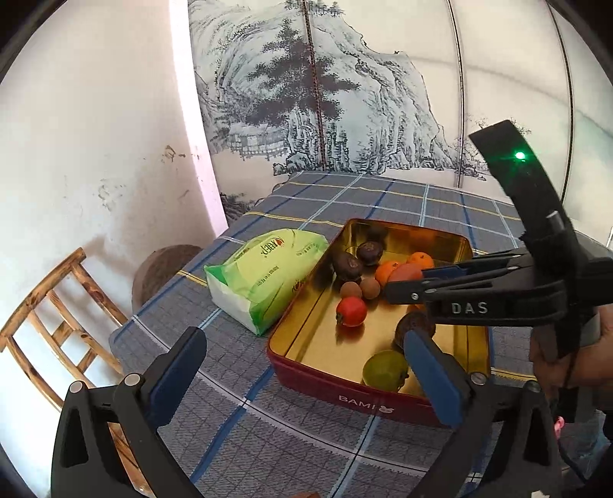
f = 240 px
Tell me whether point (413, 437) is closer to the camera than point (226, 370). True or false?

True

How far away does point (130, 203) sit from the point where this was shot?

667 mm

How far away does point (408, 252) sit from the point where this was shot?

325 mm

